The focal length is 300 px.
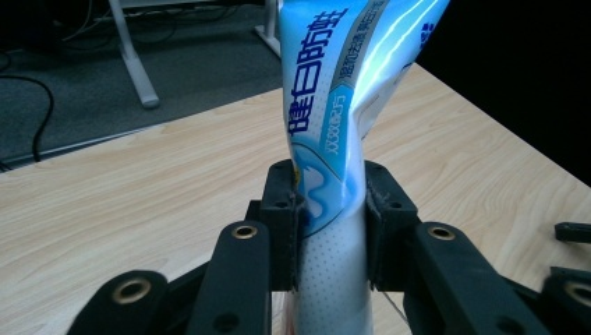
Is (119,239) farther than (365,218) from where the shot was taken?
Yes

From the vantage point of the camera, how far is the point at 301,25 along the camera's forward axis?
8.9 cm

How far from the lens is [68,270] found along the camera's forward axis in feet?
0.875

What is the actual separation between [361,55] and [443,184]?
0.356 meters

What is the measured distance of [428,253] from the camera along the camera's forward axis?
6.6 centimetres

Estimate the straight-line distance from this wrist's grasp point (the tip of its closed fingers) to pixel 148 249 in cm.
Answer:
24.1

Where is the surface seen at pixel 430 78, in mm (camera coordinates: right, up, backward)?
(241, 160, -542)

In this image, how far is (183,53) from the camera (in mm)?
1583

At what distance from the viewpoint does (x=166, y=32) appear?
66.22 inches

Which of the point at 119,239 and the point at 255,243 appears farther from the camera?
the point at 119,239

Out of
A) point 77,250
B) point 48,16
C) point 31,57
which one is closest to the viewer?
point 77,250

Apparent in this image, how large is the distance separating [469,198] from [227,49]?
5.152 feet

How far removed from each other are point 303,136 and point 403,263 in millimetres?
44

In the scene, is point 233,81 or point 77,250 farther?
point 233,81

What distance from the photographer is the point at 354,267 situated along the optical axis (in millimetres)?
82

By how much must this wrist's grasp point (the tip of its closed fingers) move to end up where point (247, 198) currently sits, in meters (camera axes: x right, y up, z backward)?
(-0.063, -0.027, -0.224)

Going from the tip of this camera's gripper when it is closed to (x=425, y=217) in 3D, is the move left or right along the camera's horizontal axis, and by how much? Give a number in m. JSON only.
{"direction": "right", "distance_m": 0.143}

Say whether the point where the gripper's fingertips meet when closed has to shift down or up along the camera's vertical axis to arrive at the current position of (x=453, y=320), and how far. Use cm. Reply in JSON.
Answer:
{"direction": "down", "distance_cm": 1.9}

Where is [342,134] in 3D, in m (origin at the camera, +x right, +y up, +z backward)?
(0.013, 0.009, -0.083)

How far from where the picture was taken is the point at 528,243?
35.2 cm

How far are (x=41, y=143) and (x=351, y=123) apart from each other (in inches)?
55.88

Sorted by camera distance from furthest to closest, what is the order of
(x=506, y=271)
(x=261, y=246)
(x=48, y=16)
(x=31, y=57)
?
(x=31, y=57) > (x=48, y=16) > (x=506, y=271) > (x=261, y=246)

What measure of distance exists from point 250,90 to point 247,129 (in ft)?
3.722

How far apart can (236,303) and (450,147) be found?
1.488 ft

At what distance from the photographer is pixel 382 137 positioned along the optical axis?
429 mm

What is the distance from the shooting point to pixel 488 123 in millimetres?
486

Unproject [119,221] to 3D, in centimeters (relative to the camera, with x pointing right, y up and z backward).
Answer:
(-17.7, -5.3, -30.1)
